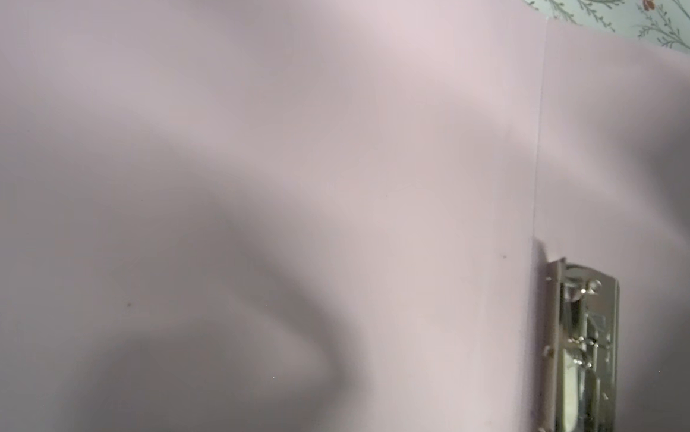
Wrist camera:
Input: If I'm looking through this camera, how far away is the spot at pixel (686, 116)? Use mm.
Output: 230
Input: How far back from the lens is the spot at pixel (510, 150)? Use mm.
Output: 162
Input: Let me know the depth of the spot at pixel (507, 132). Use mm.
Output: 164
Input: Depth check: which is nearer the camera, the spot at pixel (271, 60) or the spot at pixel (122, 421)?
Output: spot at pixel (122, 421)
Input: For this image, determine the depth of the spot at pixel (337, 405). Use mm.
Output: 114
